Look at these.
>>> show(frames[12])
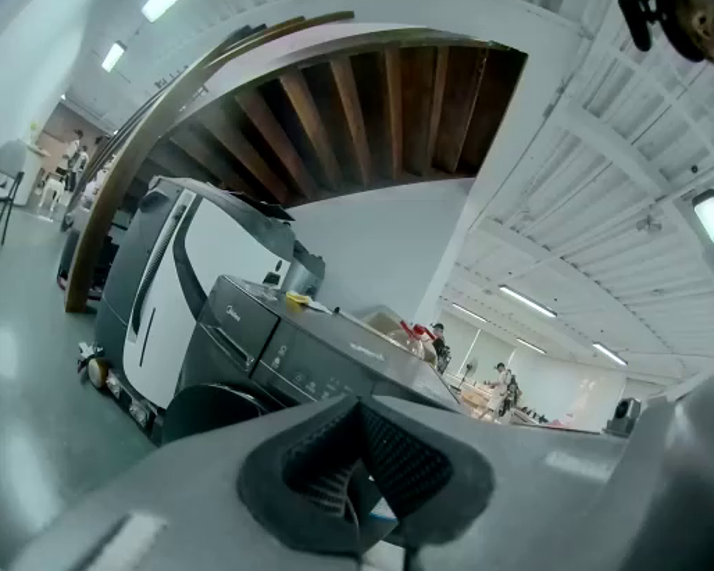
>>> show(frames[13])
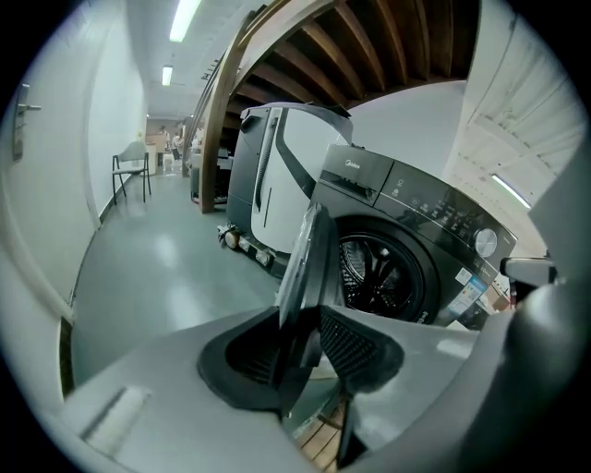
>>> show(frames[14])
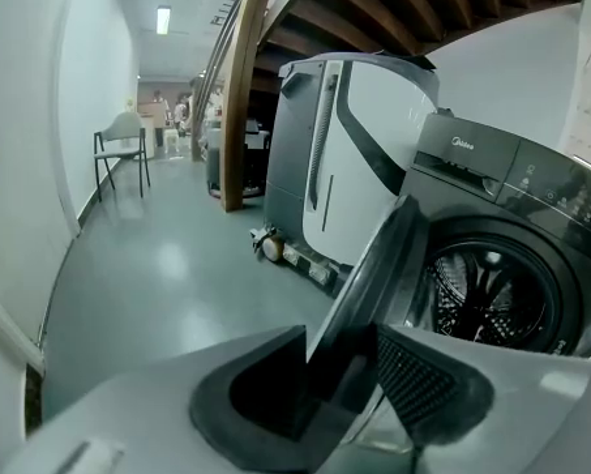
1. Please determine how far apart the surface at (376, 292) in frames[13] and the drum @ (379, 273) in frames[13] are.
Around 0.11 m.
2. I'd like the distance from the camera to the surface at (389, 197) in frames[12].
1.75 m or so.
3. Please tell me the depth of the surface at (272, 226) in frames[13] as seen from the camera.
Around 0.78 m.
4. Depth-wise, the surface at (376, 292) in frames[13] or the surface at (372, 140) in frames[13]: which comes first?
The surface at (376, 292) in frames[13], by the look of it.
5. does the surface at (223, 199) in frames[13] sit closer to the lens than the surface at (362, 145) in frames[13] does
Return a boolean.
False
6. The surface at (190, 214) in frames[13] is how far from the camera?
Roughly 1.34 m.
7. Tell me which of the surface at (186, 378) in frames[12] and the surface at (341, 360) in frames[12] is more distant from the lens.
That would be the surface at (186, 378) in frames[12].
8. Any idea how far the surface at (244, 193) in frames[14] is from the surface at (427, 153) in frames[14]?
Roughly 1.67 m in a straight line.
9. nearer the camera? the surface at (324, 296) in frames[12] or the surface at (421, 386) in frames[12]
That's the surface at (421, 386) in frames[12].
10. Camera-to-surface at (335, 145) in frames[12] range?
It's roughly 1.41 m from the lens.
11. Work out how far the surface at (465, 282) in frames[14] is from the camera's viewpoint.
Maybe 0.63 m.
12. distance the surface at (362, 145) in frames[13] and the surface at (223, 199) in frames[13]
Roughly 1.80 m in a straight line.
